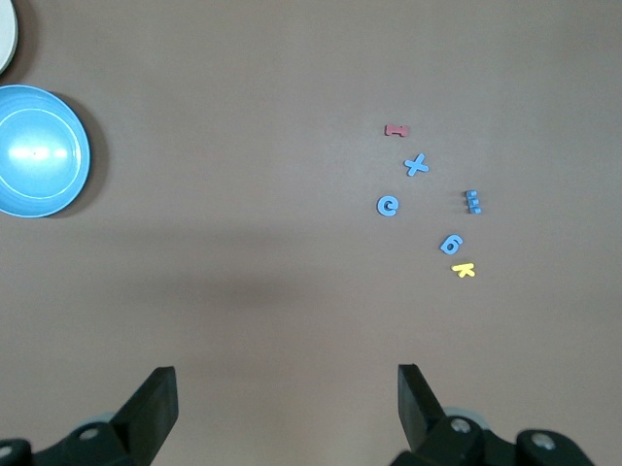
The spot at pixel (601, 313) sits 0.606 meters from the camera.
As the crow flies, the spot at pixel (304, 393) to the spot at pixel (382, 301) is 0.206 meters.
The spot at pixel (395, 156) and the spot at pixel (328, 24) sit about 0.221 meters from each other.
